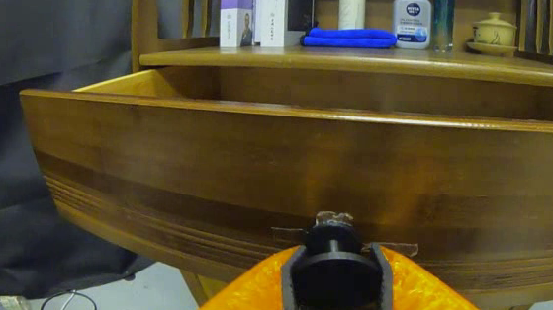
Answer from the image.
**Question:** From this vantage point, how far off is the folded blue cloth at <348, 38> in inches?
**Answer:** 16.6 inches

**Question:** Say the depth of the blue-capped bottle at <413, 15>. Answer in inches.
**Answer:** 16.5 inches

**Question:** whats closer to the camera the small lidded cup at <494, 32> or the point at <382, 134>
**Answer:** The point at <382, 134>

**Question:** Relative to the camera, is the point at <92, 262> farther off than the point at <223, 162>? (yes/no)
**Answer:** Yes

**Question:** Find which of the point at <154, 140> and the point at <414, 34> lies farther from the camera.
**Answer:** The point at <414, 34>

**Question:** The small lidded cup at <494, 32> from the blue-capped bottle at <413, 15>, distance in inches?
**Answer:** 5.5 inches

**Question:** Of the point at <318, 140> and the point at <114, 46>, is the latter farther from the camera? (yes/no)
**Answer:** Yes

